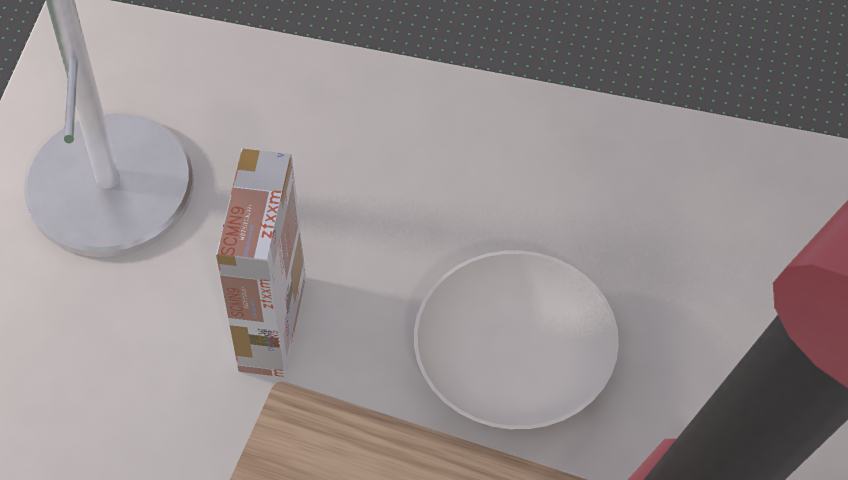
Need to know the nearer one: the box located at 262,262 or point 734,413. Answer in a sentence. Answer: Point 734,413 is nearer.
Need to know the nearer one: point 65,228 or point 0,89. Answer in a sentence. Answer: Point 65,228 is nearer.
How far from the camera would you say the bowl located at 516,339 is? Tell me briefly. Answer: Maybe 4.8 ft.
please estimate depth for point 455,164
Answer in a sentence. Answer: Point 455,164 sits about 5.1 ft away.
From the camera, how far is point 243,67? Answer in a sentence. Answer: It's roughly 5.3 ft from the lens.
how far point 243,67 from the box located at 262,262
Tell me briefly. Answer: roughly 1.2 ft
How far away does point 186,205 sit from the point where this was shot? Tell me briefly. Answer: Approximately 5.0 ft.
